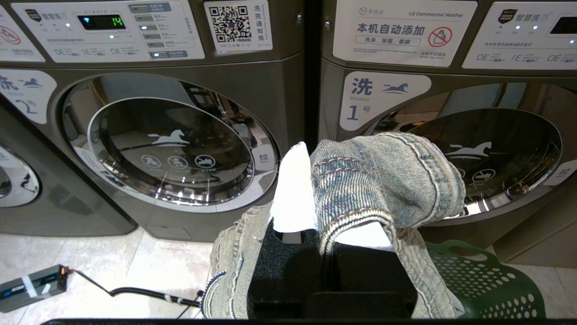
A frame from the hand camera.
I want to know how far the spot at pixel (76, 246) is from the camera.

about 49.1 inches

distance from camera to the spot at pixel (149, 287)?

about 44.0 inches

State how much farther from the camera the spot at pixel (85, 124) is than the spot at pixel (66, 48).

about 6.9 inches

